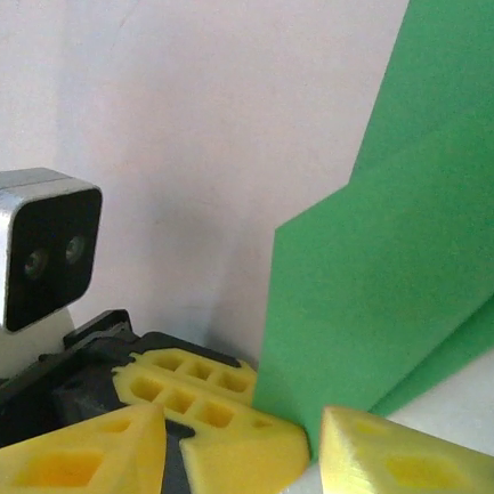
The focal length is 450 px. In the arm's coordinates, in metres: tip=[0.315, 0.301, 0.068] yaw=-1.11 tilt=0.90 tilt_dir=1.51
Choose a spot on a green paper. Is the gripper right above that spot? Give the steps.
Green paper: at (381, 269)
Going straight down, the gripper lands at: (360, 380)
Gap right in the picture ≈ 0.008 m
Gap up in the picture ≈ 0.031 m
Picture right, in the arm's axes = (cos(yaw), sin(yaw)) = (cos(-1.11), sin(-1.11)) = (0.445, -0.896)
Picture up, in the arm's axes = (-sin(yaw), cos(yaw)) = (0.896, 0.445)
Move = gap right * picture right + gap up * picture up = 0.008 * (0.445, -0.896) + 0.031 * (0.896, 0.445) = (0.031, 0.007) m
Target = tip + move = (0.315, 0.301) + (0.031, 0.007) = (0.346, 0.308) m
Distance to move = sqrt(0.031^2 + 0.007^2) = 0.032 m
Lined up (within 0.02 m)? 0.032 >= 0.02, so no
